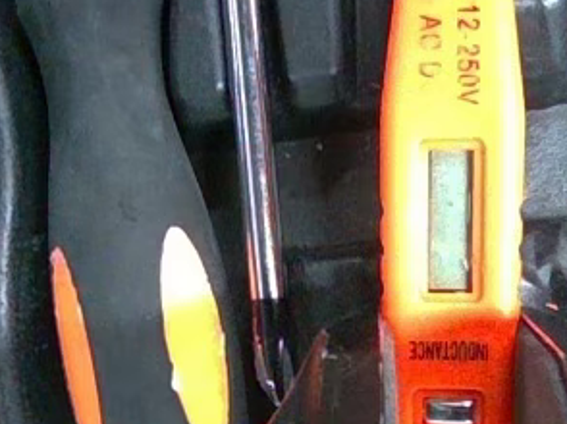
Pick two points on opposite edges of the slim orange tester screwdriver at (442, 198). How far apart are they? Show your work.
Actual size ≈ 1.6 cm
Endpoints: (382, 198), (521, 198)
Apparent size = 521 − 382 = 139 px
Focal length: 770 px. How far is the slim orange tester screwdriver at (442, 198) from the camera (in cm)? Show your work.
Depth = focal length × actual size / apparent size = 770 × 1.6 / 139 = 8.9 cm
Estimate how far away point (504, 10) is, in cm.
8.8
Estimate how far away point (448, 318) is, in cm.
9.2
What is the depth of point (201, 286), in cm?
10.2
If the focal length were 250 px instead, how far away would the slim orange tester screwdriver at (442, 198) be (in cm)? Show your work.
Depth = focal length × actual size / apparent size = 250 × 1.6 / 139 = 2.9 cm
